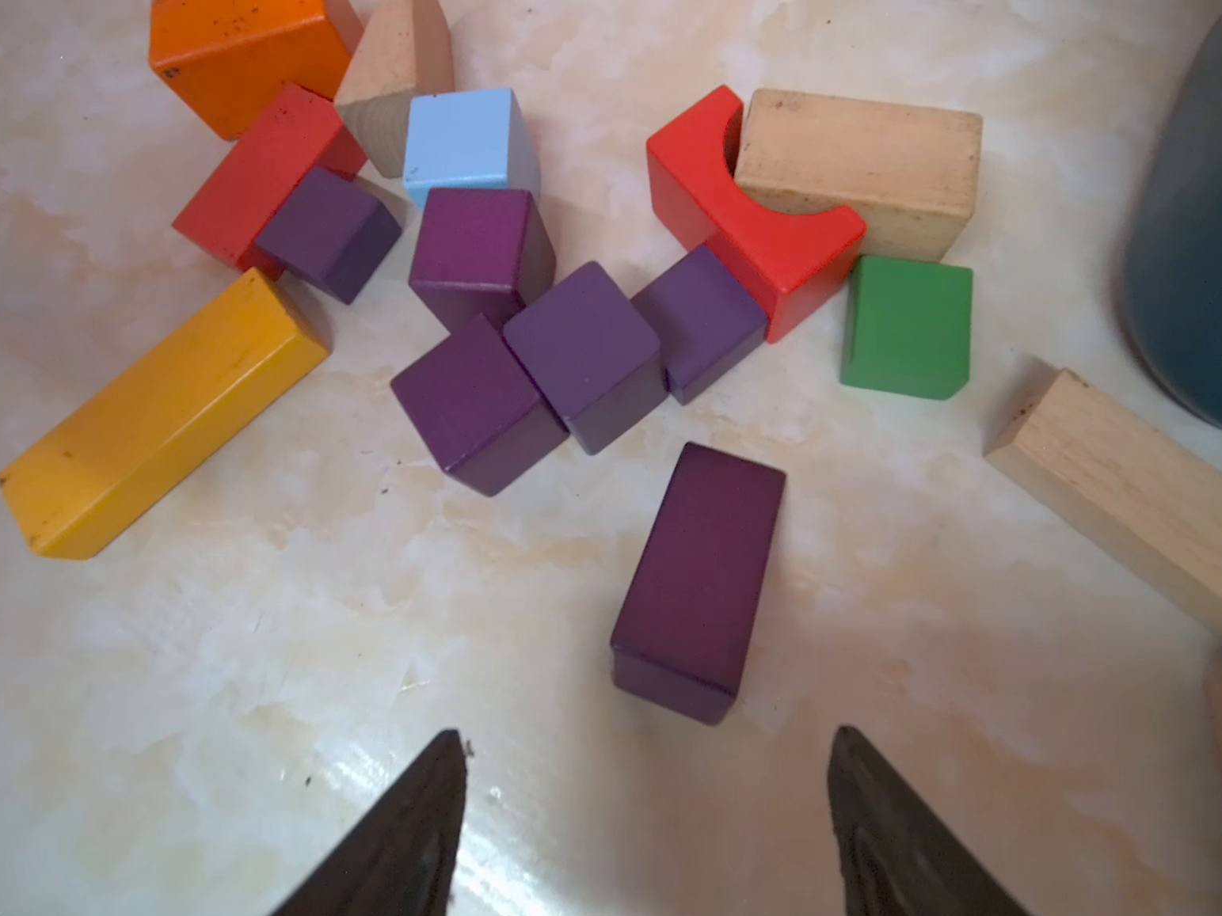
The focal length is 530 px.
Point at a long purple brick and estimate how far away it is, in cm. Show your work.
Location: (682, 635)
Endpoints: (640, 563), (758, 602)
Span in pixels = sqrt((758 - 640)^2 + (602 - 563)^2) = 124 px
Real span ≈ 2.9 cm
Depth = focal length * real span / span in pixels = 530 * 2.9 / 124 = 12.4 cm
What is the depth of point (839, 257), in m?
0.138
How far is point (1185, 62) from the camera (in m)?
0.171
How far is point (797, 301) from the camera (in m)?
0.141
